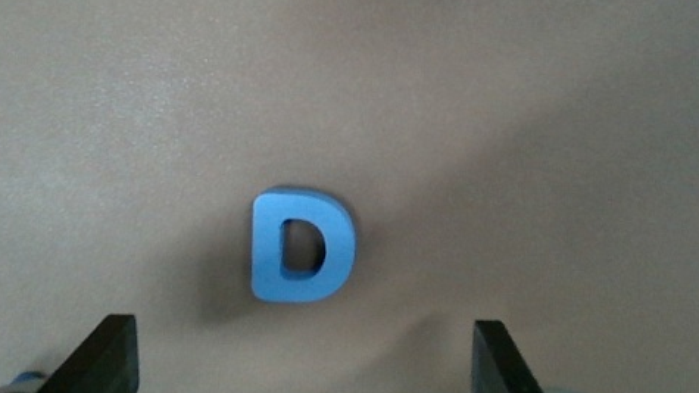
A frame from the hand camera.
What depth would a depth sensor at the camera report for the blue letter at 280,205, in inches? 6.2 inches.
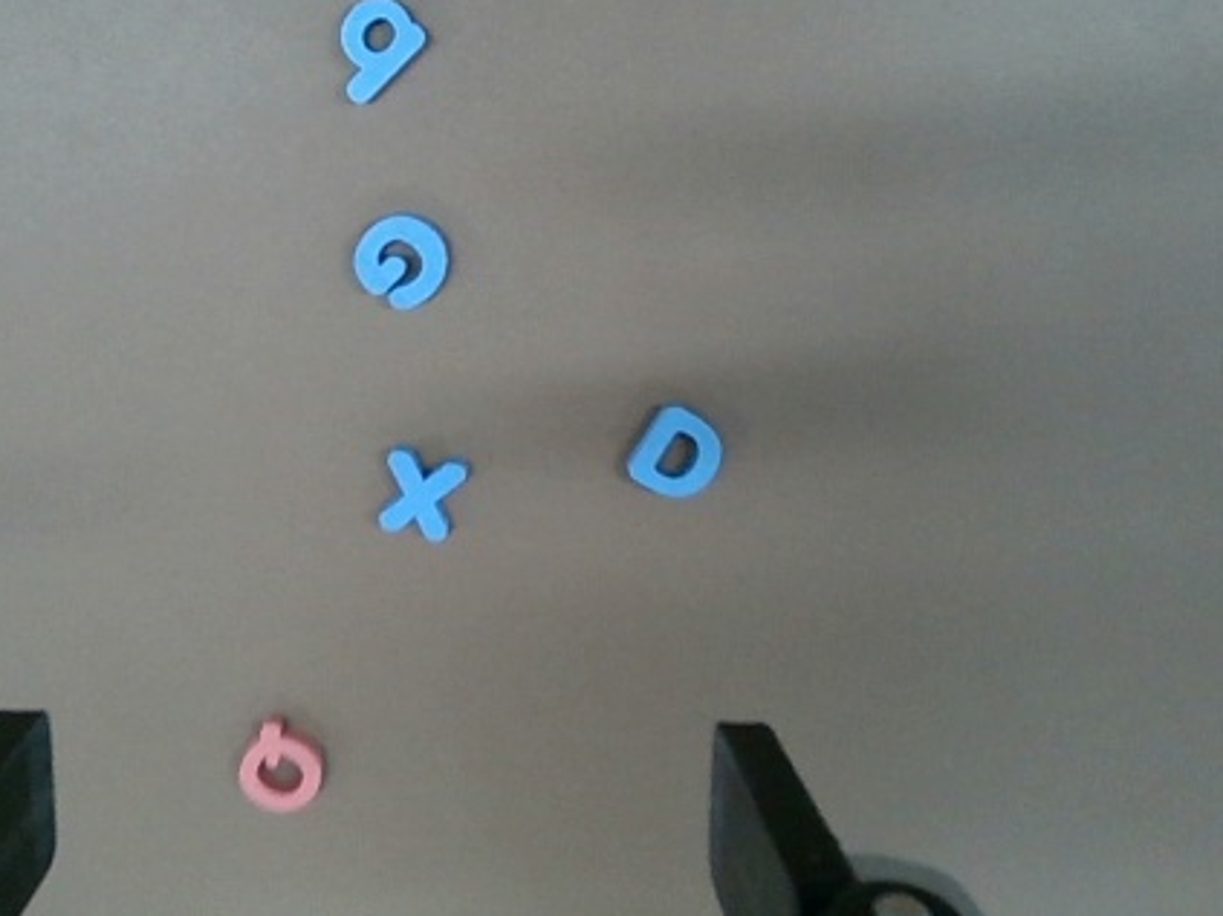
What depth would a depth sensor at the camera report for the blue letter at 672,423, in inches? 16.0 inches.
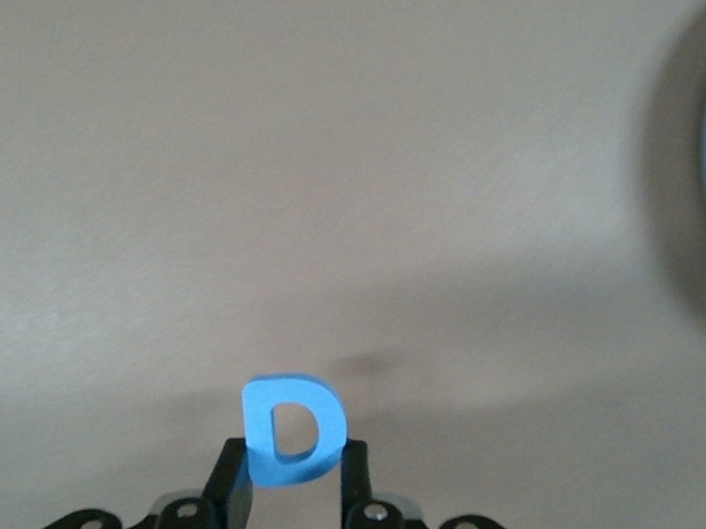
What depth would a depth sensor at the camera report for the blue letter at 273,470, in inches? 5.9 inches.
